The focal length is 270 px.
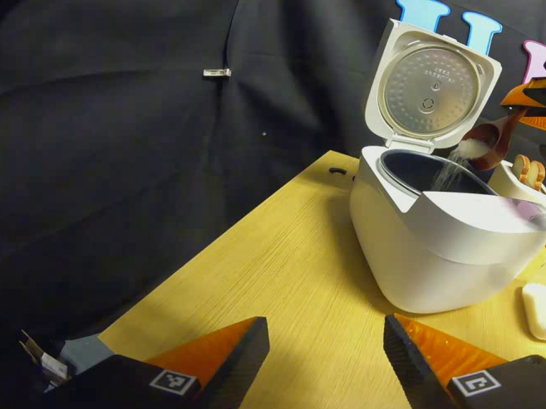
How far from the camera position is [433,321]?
0.29m

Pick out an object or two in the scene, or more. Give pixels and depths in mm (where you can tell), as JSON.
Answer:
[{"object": "wooden spoon", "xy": [486, 143]}, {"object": "table", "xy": [288, 295], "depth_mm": 333}, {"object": "rice cooker", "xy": [446, 228], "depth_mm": 207}]

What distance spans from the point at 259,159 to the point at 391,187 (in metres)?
0.64

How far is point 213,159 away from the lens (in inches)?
35.19

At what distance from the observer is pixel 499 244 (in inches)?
7.67

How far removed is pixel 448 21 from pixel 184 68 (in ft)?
2.58

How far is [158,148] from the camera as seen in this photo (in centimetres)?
70.5

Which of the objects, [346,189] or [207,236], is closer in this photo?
[346,189]

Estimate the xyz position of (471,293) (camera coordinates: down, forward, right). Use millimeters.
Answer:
(134, 251, 246)

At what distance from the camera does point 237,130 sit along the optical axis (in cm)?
85.4

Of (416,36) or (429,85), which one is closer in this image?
(416,36)

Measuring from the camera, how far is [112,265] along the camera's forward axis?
69.5 cm

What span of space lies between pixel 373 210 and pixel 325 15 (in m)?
0.71

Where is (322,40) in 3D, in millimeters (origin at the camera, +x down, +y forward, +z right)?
(-561, 645, 123)

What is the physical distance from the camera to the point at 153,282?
86.7 cm

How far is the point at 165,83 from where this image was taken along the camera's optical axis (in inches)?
24.34

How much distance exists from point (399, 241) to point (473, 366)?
220mm

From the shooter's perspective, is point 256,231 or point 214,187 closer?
point 256,231
